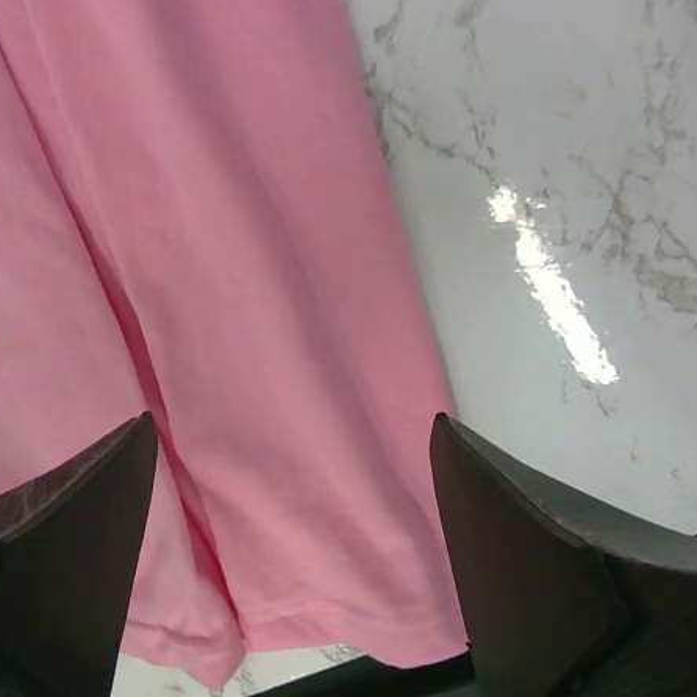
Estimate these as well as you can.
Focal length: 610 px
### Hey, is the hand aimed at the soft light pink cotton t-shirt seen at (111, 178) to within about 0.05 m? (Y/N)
N

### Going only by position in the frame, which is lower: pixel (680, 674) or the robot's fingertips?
Pixel (680, 674) is lower in the frame.

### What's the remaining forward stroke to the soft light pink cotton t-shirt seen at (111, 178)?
The soft light pink cotton t-shirt seen at (111, 178) is 125 mm ahead.

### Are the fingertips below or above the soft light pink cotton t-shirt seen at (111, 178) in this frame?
The fingertips appear below the soft light pink cotton t-shirt seen at (111, 178) in the frame.

